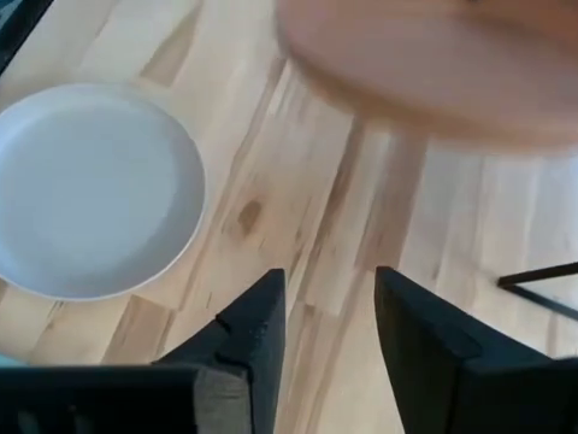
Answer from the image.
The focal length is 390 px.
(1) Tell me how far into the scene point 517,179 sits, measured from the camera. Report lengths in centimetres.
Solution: It's about 44.2 cm away.
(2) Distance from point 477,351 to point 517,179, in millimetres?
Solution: roughly 450 mm
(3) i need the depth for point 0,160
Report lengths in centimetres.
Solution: Somewhere near 32.6 cm.
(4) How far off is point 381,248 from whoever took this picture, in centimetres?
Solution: Close to 38.4 cm.
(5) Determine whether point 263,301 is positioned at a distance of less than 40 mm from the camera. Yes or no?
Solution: No.
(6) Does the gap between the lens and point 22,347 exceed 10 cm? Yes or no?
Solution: Yes.
